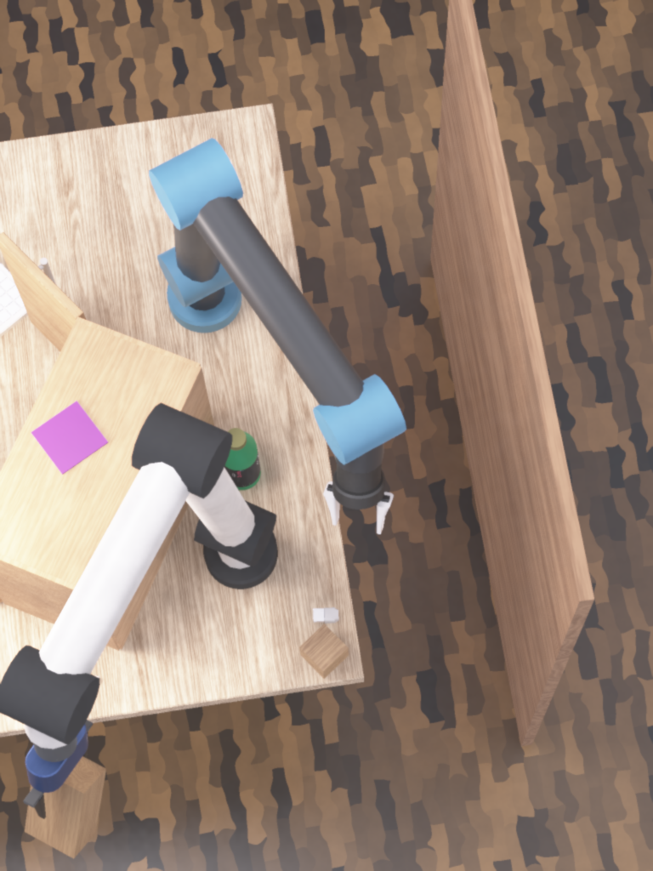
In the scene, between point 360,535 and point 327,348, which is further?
point 360,535

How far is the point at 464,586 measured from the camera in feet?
11.578

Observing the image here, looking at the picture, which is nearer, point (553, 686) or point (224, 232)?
point (224, 232)

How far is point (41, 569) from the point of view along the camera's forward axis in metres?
2.506

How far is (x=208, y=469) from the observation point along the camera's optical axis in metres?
2.170

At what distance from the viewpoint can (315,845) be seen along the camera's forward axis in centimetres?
337.1

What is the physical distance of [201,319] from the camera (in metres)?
2.918

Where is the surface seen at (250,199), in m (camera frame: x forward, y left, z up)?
(3.026, 0.122, 0.377)

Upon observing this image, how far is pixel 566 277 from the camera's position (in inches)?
147.26

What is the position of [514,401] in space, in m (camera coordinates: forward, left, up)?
(2.823, -0.281, 0.050)

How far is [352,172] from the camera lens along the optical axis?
12.566ft

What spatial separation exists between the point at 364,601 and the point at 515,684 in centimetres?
33.7

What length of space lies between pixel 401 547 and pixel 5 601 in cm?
98.7

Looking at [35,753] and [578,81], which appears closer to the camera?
[35,753]

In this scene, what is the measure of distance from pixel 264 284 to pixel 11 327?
61.7 cm

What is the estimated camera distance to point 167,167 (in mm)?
2467

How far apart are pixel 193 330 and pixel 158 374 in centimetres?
35.2
